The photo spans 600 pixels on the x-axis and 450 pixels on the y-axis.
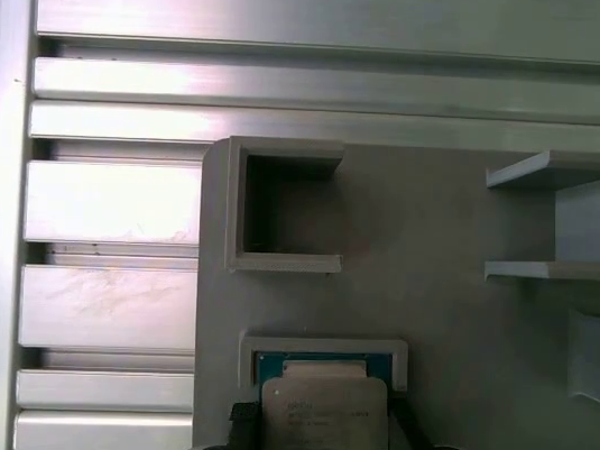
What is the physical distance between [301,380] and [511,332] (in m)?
0.084

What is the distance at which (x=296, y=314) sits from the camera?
163mm

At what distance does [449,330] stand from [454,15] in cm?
12.5

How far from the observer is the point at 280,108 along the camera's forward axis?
17.6cm

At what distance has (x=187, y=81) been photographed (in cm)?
17.5

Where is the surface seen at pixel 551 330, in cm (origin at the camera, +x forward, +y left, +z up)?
(16.8, -9.6, -4.0)

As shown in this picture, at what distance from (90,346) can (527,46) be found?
0.686 ft

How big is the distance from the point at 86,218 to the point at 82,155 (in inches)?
0.99

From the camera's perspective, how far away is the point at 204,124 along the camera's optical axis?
0.174 meters

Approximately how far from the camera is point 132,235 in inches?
6.67

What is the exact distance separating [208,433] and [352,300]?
0.071 meters

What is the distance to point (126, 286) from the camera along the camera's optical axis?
6.62 inches

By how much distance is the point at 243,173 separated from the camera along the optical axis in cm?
13.0

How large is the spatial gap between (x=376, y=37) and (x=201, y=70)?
0.070 m

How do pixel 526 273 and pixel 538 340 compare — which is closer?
pixel 526 273

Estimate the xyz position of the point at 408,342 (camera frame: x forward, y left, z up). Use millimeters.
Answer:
(165, -41, -44)

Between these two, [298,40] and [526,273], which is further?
[298,40]

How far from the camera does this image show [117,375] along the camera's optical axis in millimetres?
166

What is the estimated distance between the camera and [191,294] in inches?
6.65

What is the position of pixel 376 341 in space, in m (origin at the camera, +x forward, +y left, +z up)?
(0.154, -0.026, -0.041)
